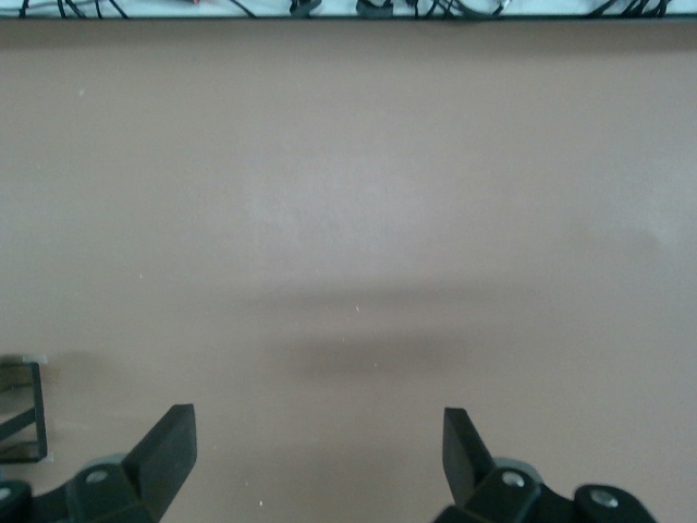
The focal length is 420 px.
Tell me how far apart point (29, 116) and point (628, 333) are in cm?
83.8

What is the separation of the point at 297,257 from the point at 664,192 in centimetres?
49.4

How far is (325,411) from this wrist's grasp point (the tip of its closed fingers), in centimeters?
42.6

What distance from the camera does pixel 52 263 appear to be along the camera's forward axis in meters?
0.55

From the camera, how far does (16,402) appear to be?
0.55 metres

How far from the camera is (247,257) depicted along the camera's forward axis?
551 mm

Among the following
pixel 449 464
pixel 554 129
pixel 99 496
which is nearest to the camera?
pixel 99 496

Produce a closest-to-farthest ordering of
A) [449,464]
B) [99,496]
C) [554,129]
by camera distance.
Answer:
[99,496]
[449,464]
[554,129]

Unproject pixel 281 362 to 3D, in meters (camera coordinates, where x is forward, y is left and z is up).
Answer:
(0.560, 0.093, -0.132)

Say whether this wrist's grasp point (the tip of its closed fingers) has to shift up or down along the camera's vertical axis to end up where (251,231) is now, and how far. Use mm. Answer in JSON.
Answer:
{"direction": "up", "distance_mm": 101}

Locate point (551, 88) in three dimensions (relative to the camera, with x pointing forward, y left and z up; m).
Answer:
(0.543, -0.260, 0.226)

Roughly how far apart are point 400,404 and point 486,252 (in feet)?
0.77

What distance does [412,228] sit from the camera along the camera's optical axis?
0.55 meters

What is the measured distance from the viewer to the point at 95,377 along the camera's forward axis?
0.56 meters

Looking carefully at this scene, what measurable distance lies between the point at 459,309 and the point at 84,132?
53.9cm

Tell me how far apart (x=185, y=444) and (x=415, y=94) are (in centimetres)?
50.5

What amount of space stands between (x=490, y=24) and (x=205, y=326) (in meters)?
0.54

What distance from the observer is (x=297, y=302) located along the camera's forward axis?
555 mm

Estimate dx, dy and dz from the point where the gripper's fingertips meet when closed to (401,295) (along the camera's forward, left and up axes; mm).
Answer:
(393, -77, 17)

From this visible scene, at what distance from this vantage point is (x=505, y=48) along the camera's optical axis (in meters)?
0.54

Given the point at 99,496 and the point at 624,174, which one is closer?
the point at 99,496

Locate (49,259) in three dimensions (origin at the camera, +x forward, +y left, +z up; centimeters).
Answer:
(54.8, 39.6, 0.4)

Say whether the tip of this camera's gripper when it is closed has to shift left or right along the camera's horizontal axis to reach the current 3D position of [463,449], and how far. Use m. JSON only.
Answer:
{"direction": "right", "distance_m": 0.043}

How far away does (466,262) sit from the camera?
555 millimetres

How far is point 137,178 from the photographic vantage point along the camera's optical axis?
21.35 inches
